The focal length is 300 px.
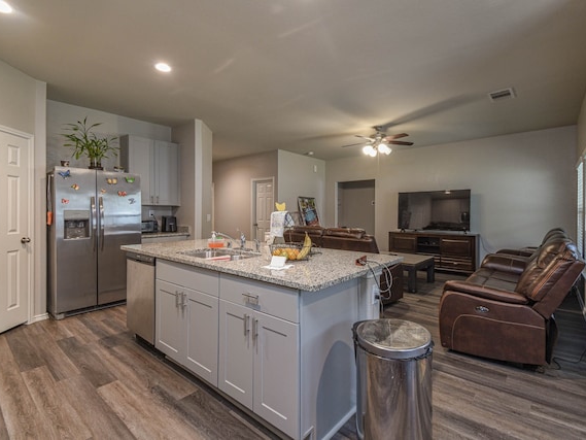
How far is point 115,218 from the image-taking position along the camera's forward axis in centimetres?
398

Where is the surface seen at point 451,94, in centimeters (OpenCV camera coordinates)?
(200, -158, 374)

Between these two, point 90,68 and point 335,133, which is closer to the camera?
point 90,68

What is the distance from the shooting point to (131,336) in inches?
120

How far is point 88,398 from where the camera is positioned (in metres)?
2.05

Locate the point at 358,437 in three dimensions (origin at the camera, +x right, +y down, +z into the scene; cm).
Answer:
(35, 116, 160)

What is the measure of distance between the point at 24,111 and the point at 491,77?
16.9 ft

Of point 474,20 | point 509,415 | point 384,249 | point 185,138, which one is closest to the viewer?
point 509,415

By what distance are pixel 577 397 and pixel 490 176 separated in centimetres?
472

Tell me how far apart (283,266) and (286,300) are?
1.17 feet

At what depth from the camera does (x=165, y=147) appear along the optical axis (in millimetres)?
4944

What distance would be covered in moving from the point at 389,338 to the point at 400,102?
3.47m

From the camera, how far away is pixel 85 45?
278 cm

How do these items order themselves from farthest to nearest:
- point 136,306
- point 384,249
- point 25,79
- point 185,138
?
point 384,249, point 185,138, point 25,79, point 136,306

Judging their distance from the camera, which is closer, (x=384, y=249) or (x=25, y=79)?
(x=25, y=79)

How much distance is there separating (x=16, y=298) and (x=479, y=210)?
23.7 feet

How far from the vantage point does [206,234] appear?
202 inches

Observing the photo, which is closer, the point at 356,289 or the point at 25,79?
the point at 356,289

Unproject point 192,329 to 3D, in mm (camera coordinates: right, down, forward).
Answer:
(-733, 796, 2212)

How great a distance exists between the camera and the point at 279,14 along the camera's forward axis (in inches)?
90.7

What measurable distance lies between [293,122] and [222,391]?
13.3 ft

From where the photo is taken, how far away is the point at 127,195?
4.09 meters

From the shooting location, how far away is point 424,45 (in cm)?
266
